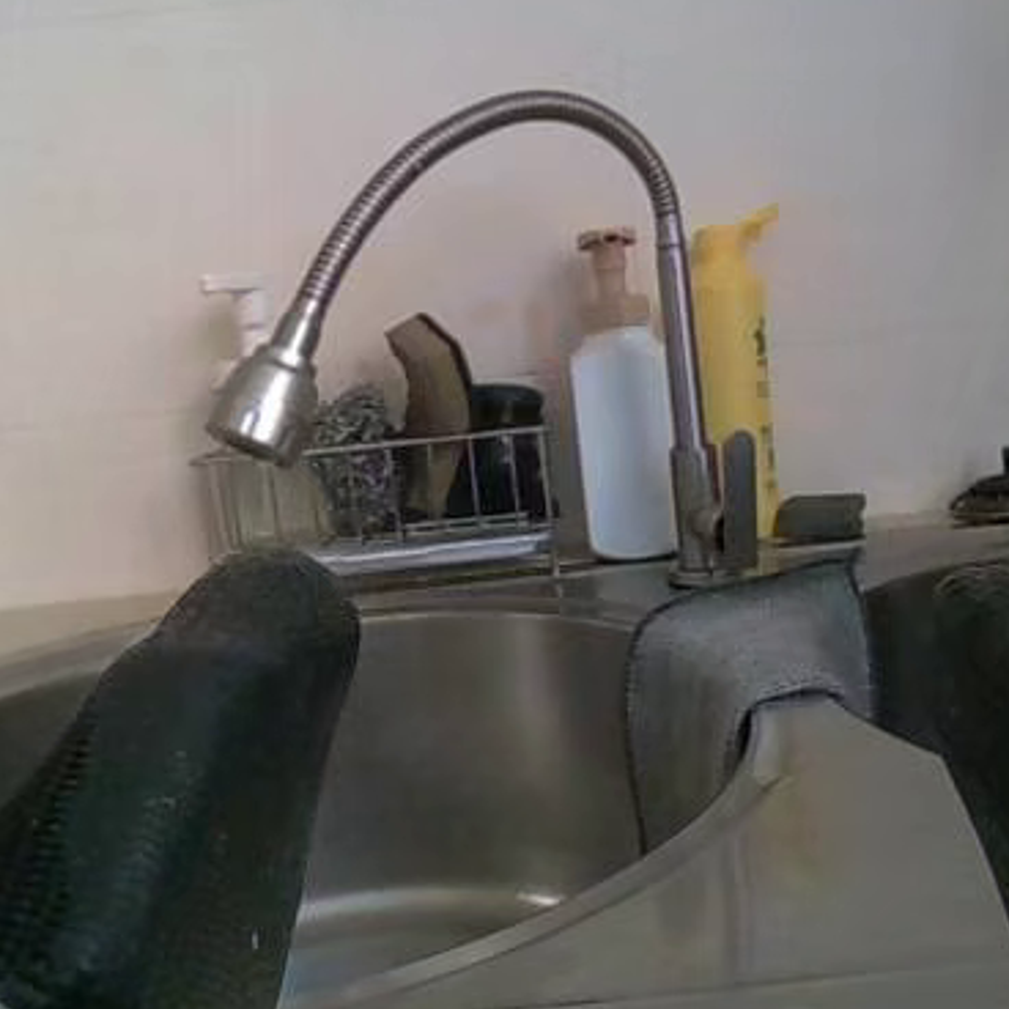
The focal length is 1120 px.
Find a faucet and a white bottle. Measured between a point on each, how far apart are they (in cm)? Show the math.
Faucet: pixel (264, 407), depth: about 45.7 cm
White bottle: pixel (618, 366), depth: about 64.9 cm
Gap in the image plane: about 15.9 cm
Depth gap = 64.9 - 45.7 = 19.2 cm
Distance = sqrt(gap in the image plane^2 + depth gap^2) = sqrt(15.9^2 + 19.2^2) = 24.9 cm
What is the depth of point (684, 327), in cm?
59.4
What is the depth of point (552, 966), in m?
0.267
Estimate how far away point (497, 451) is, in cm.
65.9
